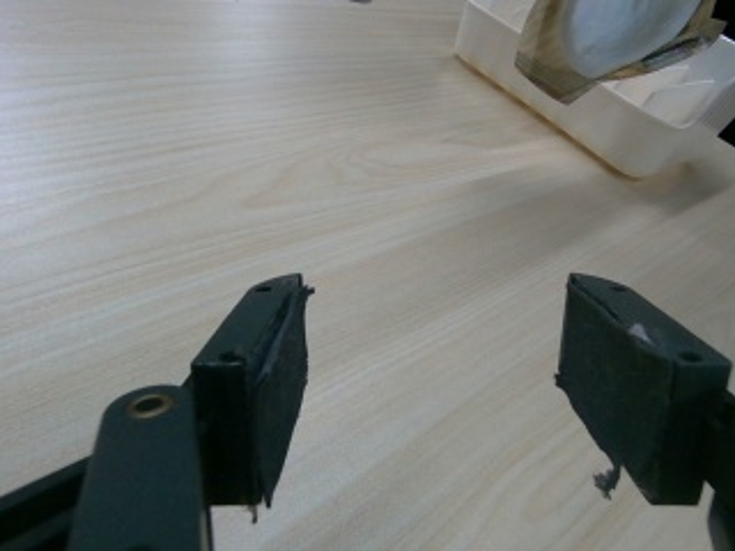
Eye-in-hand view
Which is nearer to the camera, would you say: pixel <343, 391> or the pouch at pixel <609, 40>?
pixel <343, 391>
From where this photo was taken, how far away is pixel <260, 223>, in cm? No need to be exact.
24
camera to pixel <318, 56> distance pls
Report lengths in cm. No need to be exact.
39
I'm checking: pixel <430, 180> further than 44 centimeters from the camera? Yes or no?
No.
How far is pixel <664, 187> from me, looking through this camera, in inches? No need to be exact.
15
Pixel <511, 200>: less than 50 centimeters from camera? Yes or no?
Yes.
